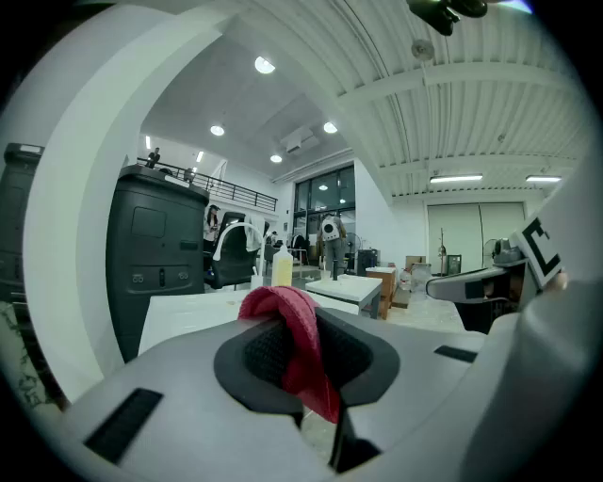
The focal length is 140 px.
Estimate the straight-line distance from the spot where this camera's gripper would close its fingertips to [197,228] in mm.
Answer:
867

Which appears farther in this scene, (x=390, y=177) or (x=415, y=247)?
(x=415, y=247)

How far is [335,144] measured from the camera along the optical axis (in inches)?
207.90

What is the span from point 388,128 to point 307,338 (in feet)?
9.44

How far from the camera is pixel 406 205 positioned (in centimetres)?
410.7

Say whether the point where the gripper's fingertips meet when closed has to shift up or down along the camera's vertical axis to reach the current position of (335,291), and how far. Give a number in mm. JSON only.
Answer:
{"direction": "down", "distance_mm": 285}

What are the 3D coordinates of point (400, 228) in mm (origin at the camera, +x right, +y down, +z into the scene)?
(3293, -382, 4175)

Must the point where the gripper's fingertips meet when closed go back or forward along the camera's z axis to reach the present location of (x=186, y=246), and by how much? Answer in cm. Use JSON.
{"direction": "forward", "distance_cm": 53.5}

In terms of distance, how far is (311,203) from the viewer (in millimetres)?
6770

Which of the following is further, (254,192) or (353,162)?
(254,192)

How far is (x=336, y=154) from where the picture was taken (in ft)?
17.56

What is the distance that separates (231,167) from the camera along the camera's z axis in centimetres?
555.5

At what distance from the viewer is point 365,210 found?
4904 mm

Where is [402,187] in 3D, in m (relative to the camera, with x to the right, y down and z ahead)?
(3.048, -1.570, 3.639)

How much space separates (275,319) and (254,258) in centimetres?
137.0

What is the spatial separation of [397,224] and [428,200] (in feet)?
4.51

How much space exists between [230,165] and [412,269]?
7862 millimetres

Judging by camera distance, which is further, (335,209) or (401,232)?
(335,209)

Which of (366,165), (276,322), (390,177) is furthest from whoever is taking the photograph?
(390,177)

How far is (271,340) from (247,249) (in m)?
1.12

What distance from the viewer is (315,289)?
968 mm

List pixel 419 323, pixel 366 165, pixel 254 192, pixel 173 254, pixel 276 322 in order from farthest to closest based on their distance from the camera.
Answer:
pixel 254 192 > pixel 366 165 > pixel 419 323 > pixel 173 254 > pixel 276 322

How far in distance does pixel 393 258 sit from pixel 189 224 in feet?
16.76

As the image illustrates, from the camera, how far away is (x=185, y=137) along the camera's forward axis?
12.704ft

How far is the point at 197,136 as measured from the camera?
4.09 meters

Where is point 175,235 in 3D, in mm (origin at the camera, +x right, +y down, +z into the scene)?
(-637, -20, 587)

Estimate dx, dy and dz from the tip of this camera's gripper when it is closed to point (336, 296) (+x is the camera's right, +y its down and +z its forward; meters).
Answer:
(0.217, 0.306, 0.750)
